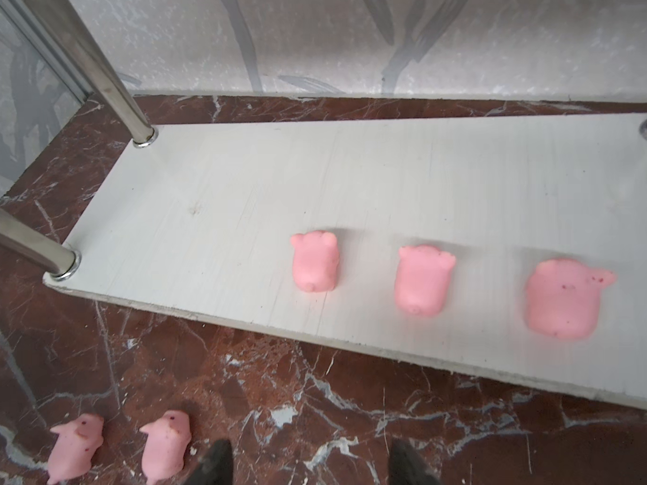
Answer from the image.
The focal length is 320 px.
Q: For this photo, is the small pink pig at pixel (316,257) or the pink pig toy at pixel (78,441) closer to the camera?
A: Going with the small pink pig.
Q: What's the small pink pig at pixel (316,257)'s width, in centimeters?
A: The small pink pig at pixel (316,257): about 3.0 centimeters.
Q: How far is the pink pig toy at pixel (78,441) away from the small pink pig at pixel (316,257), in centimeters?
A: Close to 24.0 centimeters.
